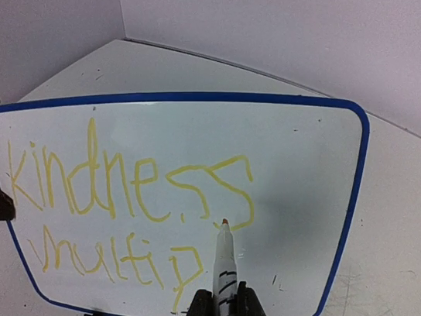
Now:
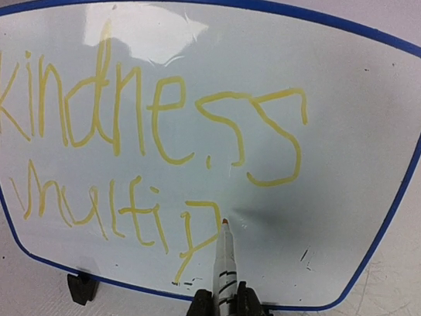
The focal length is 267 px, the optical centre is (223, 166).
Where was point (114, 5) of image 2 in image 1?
[94, 106]
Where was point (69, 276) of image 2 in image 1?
[85, 315]
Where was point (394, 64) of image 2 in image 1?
[320, 120]
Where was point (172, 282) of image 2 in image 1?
[171, 312]
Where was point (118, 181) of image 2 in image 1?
[117, 237]
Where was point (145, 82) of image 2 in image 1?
[126, 164]
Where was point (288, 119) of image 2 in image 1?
[237, 179]
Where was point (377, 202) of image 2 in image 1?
[327, 230]
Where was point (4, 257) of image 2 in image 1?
[25, 305]
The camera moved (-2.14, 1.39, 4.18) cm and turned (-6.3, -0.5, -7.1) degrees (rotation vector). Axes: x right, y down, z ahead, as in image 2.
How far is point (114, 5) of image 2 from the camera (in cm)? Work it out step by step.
Same point in image 1: (94, 106)
Lens distortion: too large to triangulate
Depth ≈ 10.6 cm
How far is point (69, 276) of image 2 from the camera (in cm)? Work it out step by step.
Same point in image 1: (85, 315)
Lens distortion: too large to triangulate
Depth ≈ 18.4 cm
